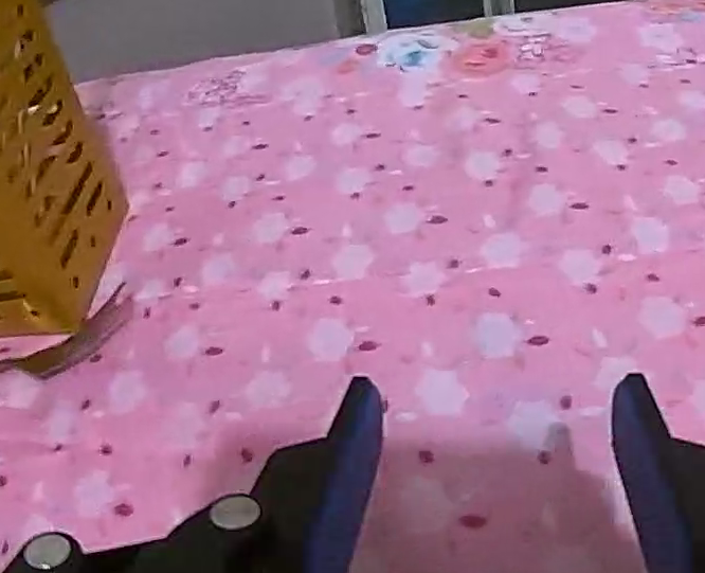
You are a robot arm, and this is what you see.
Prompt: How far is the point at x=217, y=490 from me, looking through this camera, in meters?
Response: Estimated at 0.181 meters.

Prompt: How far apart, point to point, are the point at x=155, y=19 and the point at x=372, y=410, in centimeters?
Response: approx 111.2 centimeters

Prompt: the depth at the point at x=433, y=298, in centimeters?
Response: I'd say 21.1 centimeters.

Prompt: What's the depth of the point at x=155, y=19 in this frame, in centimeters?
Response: Depth: 105.1 centimeters.

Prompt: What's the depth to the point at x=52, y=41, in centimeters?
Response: The camera is 22.9 centimeters from the point at x=52, y=41.

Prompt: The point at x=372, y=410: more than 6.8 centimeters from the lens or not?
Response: Yes.

